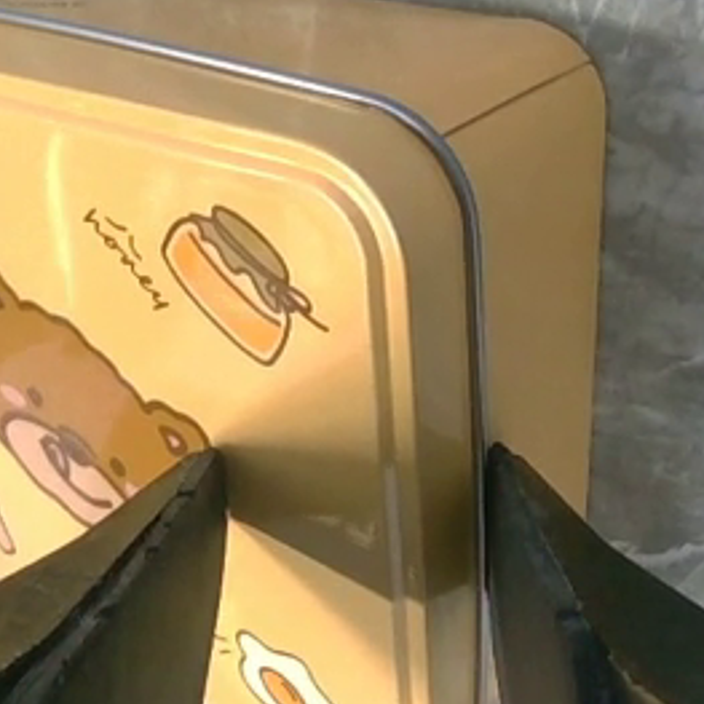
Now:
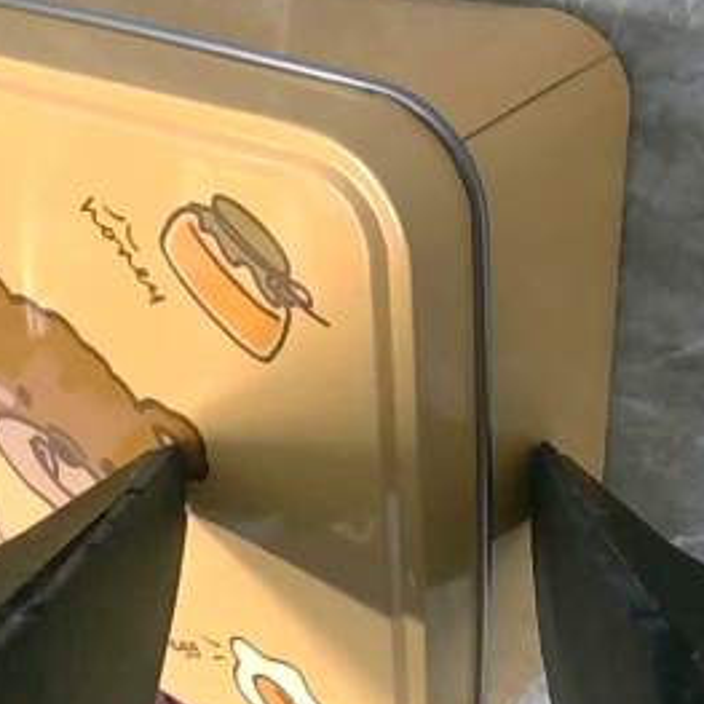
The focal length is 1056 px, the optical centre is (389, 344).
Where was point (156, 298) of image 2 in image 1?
[160, 304]
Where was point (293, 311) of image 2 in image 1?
[292, 317]
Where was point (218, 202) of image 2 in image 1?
[217, 212]
